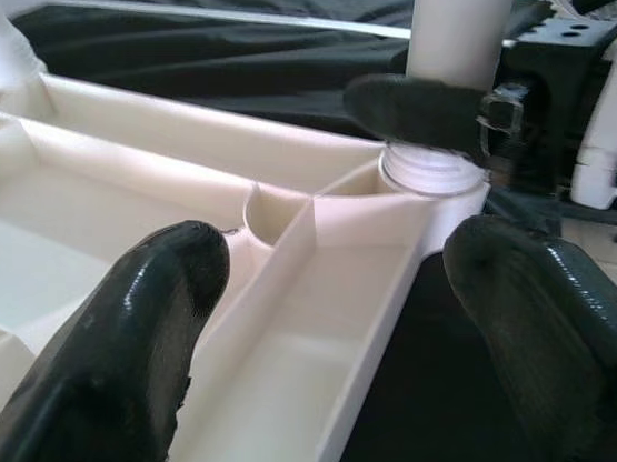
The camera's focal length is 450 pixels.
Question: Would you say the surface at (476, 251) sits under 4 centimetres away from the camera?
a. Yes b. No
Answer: b. No

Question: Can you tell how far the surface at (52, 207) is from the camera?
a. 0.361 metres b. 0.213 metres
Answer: b. 0.213 metres

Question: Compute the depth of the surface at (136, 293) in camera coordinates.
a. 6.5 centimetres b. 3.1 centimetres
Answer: a. 6.5 centimetres

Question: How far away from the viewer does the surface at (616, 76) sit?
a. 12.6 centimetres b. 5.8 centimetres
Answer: a. 12.6 centimetres

